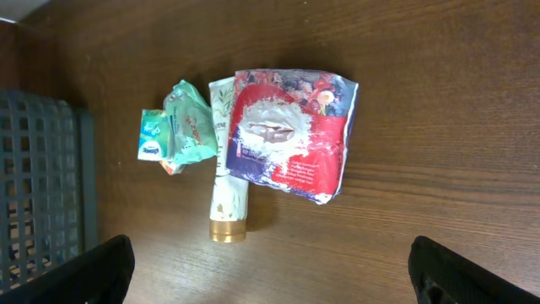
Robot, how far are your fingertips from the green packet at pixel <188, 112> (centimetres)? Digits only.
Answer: 31.1
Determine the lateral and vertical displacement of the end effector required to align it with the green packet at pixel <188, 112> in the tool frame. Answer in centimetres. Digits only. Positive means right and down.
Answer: (-11.0, 3.7)
